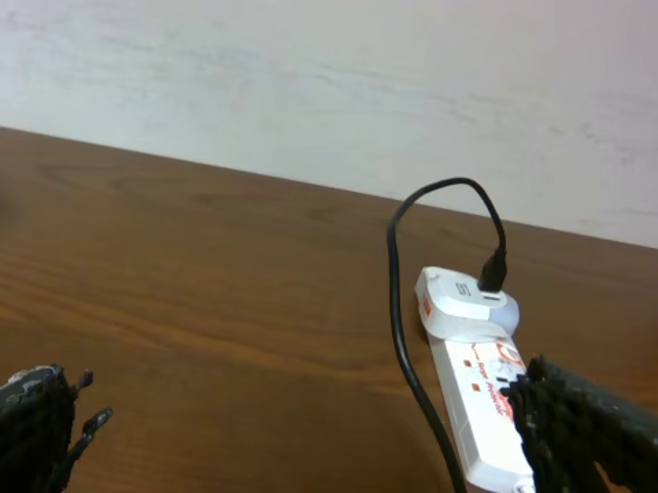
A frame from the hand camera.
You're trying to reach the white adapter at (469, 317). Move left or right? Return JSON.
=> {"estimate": "right"}
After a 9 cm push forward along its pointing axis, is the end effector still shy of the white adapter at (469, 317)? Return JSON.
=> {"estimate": true}
